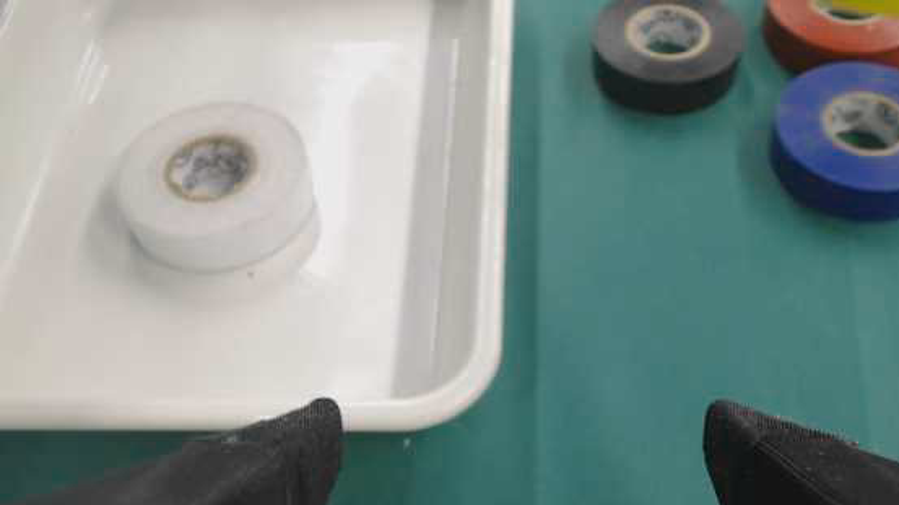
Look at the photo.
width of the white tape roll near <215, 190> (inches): 3
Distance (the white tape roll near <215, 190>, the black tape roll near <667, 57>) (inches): 8
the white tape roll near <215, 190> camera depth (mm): 418
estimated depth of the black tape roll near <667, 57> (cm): 45
